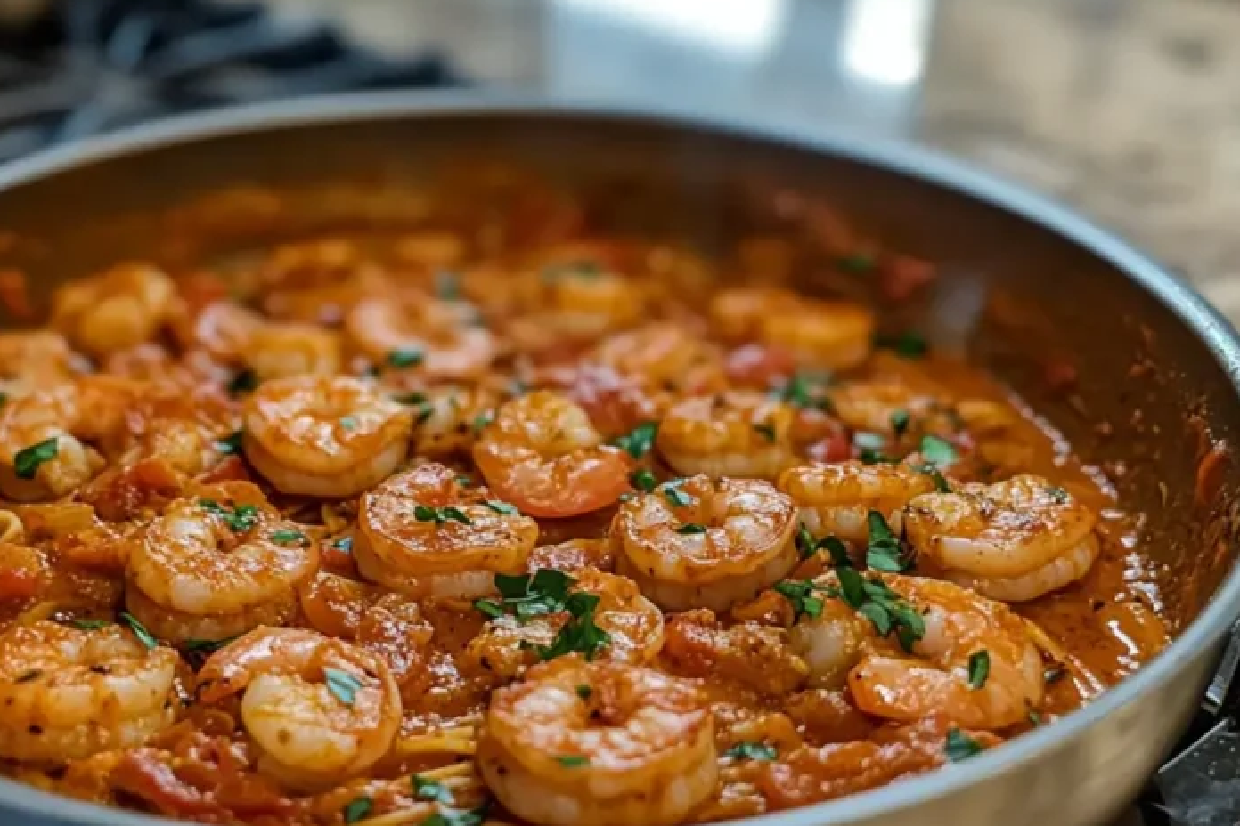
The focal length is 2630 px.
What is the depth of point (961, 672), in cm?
53.1
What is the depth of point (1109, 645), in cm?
57.6
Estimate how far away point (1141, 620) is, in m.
0.582
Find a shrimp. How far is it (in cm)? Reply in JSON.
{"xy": [601, 746], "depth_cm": 47.6}
